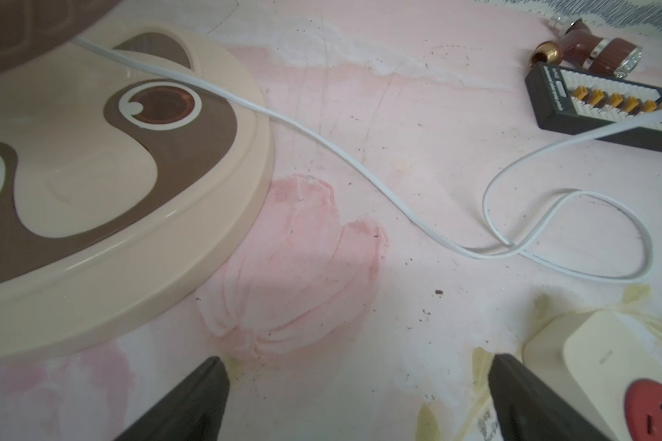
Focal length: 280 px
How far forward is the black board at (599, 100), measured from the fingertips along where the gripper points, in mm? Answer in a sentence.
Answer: Counting only the direction the gripper points, the black board at (599, 100) is ahead of the jaw tips by 209 mm.
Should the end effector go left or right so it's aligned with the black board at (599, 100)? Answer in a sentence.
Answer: Relative to the end effector, the black board at (599, 100) falls on the right.
